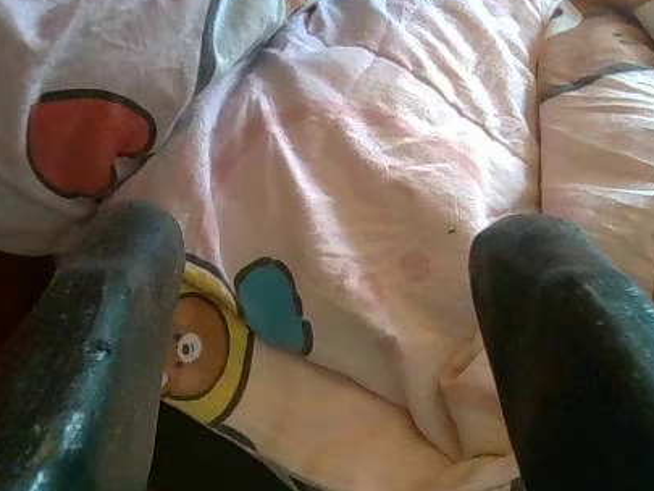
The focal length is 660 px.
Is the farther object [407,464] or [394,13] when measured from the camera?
[394,13]

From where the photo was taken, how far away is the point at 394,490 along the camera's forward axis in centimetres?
29.0

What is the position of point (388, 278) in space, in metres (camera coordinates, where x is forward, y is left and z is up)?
(0.310, -0.028, -0.015)

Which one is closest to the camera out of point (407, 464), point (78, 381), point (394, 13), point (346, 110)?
point (78, 381)

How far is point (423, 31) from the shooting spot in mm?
401

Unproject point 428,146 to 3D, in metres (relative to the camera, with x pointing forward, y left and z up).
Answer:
(0.338, -0.051, 0.051)

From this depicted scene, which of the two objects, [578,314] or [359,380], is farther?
[359,380]

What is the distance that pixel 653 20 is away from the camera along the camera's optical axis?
0.424m

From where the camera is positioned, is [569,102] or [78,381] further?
[569,102]

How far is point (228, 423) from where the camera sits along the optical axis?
0.315m

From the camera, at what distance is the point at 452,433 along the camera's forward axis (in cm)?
29.5

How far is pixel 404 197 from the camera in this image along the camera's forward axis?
0.319 m

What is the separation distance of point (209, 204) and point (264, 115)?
0.056 m

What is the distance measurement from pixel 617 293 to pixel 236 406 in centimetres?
26.3

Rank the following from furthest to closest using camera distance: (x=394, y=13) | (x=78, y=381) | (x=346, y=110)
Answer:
(x=394, y=13) → (x=346, y=110) → (x=78, y=381)

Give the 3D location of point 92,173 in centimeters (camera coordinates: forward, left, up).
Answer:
(31.0, 11.5, 3.5)

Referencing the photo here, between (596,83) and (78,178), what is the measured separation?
0.948 ft

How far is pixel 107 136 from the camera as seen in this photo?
0.300 m

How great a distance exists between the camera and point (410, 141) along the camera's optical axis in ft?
1.107

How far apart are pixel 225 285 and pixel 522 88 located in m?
0.218

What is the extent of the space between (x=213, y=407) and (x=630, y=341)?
27.0 cm

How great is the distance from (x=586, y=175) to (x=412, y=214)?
0.090 m

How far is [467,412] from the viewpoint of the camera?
292mm
